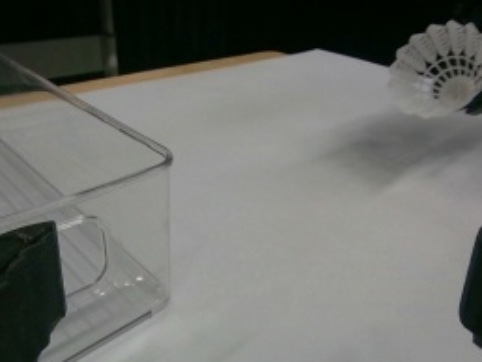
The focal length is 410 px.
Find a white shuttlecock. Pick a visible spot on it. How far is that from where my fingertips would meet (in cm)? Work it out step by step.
Where the fingertips would meet: at (258, 251), depth ≈ 11.4 cm
White shuttlecock: at (439, 69), depth ≈ 27.7 cm
Ahead = object depth - fingertip depth = 27.7 - 11.4 = 16.3 cm
Right of the fingertips ≈ 13.9 cm
Down from the fingertips ≈ -11.4 cm
Straight-line distance = √(ahead² + right² + down²) = √(16.3² + 13.9² + (-11.4)²) = 24.3 cm
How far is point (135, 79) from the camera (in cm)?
54.7
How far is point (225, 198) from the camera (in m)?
0.282
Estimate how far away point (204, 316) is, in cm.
19.5
